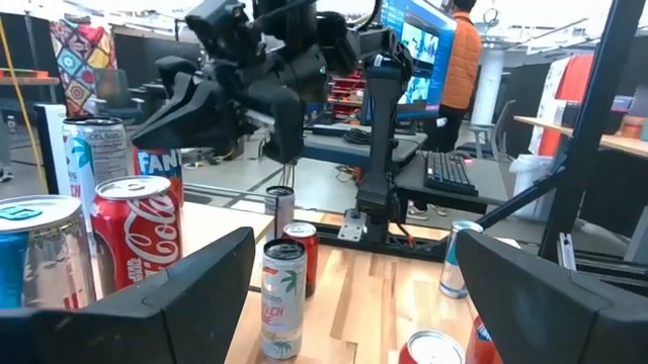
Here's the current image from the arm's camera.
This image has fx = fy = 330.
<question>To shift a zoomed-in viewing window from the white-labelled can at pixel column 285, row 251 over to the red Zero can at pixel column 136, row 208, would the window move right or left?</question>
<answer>Left.</answer>
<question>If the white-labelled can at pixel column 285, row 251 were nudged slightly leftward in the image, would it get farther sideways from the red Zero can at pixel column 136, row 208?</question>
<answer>No.</answer>
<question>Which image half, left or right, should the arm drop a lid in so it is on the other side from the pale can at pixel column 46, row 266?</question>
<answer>Right.</answer>
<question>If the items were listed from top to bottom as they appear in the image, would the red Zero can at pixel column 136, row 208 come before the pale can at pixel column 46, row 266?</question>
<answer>Yes.</answer>
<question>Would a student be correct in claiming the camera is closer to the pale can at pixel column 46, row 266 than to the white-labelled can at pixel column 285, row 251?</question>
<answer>Yes.</answer>
